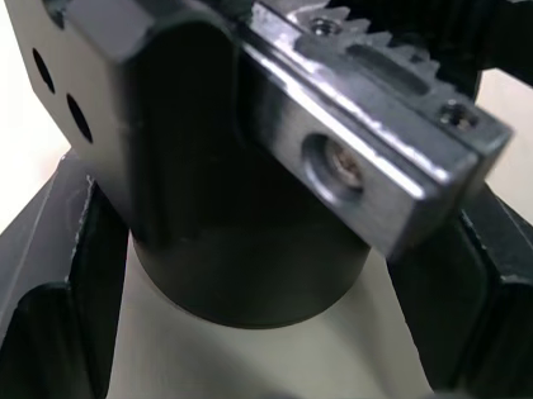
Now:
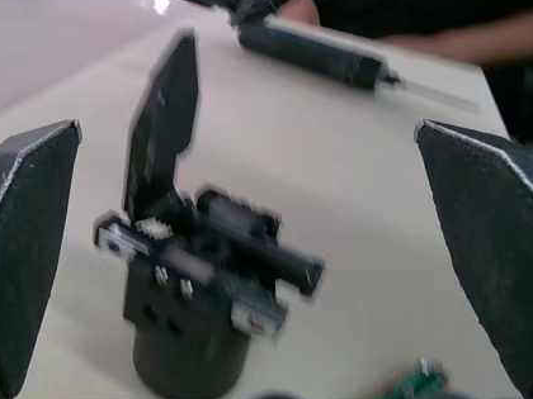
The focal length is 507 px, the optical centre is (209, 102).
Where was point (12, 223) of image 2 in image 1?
on the gripper
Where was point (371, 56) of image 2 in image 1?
out of view
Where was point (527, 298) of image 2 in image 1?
on the gripper
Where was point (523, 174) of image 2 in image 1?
on the gripper
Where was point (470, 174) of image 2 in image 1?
on the gripper
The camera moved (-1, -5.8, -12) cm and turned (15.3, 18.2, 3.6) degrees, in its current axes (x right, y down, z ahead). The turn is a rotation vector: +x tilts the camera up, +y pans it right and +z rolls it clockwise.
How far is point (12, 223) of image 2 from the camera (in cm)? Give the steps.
In image 1: it moves with the camera, so can't triangulate
Depth ≈ 7.0 cm
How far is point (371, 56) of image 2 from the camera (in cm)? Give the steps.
In image 1: out of view, so can't triangulate
Depth ≈ 53.9 cm
